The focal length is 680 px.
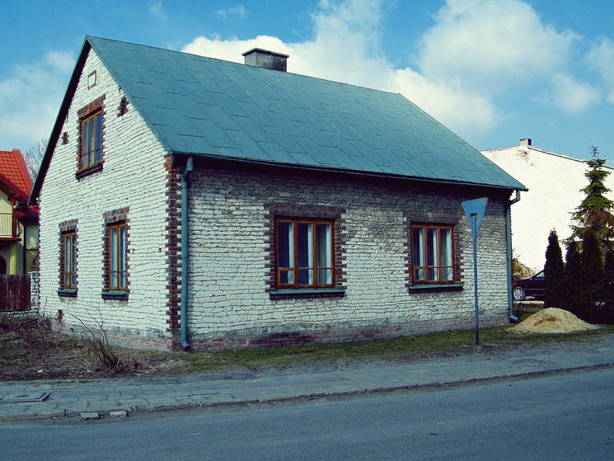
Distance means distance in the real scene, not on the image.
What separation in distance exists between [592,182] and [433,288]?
2382 centimetres

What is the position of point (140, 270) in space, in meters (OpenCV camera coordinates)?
(-3.50, 0.83, 14.45)

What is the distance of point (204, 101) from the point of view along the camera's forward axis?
639 inches

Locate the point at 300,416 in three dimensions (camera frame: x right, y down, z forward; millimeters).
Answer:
(-78, 2194, 8029)

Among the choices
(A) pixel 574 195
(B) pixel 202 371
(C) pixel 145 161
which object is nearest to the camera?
(B) pixel 202 371

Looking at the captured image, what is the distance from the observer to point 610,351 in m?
13.1

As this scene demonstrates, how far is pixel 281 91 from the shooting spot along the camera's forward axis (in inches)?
751

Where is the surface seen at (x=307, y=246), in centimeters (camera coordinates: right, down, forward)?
(2, 35, 1532)

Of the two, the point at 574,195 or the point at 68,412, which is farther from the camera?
the point at 574,195

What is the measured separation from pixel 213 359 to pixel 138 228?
3.68 metres

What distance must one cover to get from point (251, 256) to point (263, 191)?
1.39 m

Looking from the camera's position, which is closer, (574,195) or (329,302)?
(329,302)

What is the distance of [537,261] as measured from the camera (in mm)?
41404

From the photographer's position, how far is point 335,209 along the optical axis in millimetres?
15561

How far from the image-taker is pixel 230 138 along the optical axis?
14.7 m

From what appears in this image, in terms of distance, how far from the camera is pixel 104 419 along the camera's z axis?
8.17 metres

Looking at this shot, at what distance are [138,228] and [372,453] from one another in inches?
383

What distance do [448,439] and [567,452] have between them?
1.12 m

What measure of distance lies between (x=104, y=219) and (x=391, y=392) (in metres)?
9.30

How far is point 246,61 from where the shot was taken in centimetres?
2137

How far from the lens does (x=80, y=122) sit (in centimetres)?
1812

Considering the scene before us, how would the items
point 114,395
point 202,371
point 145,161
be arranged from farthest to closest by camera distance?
point 145,161, point 202,371, point 114,395
